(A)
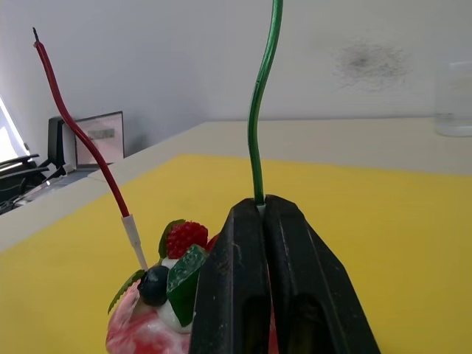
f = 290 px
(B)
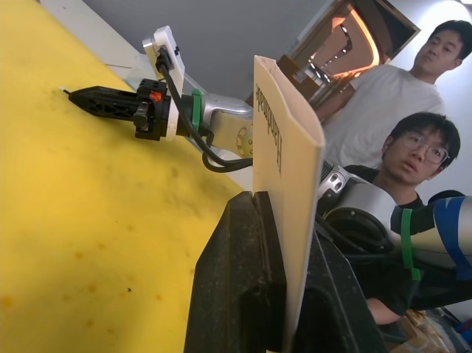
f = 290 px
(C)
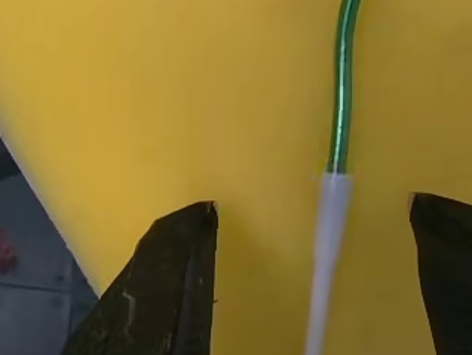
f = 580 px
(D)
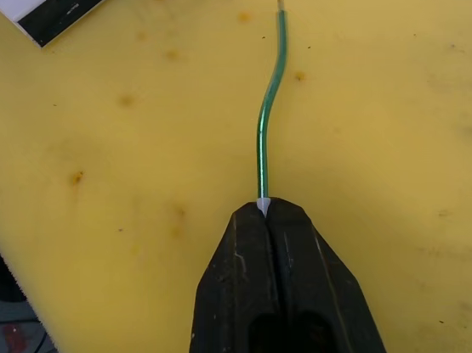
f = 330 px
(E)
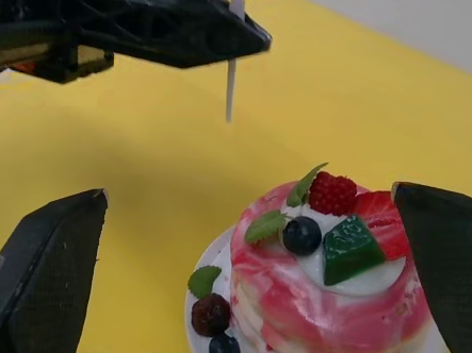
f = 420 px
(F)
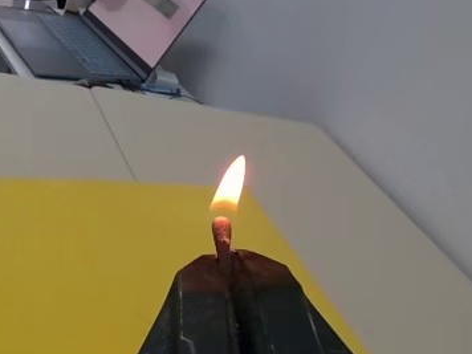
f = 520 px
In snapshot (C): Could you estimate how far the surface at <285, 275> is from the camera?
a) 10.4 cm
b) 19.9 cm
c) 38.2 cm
a) 10.4 cm
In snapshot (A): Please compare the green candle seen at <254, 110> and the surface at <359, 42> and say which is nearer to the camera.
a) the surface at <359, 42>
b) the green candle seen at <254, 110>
b) the green candle seen at <254, 110>
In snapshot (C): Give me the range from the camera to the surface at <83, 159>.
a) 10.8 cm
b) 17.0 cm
a) 10.8 cm
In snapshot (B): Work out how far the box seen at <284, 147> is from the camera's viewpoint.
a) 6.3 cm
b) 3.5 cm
a) 6.3 cm
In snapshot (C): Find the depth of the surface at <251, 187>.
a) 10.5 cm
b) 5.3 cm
a) 10.5 cm
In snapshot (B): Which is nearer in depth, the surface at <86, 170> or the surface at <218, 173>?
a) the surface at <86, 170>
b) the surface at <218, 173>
a) the surface at <86, 170>
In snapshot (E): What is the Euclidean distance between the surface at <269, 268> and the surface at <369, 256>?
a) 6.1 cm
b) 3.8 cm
b) 3.8 cm
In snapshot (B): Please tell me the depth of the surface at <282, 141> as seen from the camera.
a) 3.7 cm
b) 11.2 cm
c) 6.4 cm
c) 6.4 cm
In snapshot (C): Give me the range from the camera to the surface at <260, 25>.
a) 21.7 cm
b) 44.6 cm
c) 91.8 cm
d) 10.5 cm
d) 10.5 cm
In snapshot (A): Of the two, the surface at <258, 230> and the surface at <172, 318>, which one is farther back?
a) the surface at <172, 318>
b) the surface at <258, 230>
a) the surface at <172, 318>
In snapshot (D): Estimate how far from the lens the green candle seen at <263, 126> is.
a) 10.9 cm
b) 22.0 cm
a) 10.9 cm
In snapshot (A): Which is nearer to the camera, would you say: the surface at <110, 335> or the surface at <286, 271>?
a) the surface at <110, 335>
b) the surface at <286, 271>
b) the surface at <286, 271>
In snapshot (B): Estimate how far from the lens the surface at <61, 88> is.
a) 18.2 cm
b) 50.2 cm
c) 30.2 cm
c) 30.2 cm
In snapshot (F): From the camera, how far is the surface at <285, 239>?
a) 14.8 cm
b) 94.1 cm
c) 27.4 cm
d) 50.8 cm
d) 50.8 cm
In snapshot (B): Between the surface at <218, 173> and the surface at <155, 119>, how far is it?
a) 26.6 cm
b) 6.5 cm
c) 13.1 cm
c) 13.1 cm
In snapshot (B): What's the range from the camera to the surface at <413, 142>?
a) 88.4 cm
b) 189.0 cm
a) 88.4 cm
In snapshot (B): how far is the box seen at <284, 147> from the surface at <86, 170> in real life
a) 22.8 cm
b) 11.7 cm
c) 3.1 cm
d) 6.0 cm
a) 22.8 cm
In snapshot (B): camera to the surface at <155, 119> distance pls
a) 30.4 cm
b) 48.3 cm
a) 30.4 cm
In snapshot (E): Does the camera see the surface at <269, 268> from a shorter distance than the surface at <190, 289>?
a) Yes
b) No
a) Yes
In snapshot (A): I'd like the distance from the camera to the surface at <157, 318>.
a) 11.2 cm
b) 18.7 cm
a) 11.2 cm
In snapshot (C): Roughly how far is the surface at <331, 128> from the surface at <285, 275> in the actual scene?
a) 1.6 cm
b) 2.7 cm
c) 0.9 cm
b) 2.7 cm
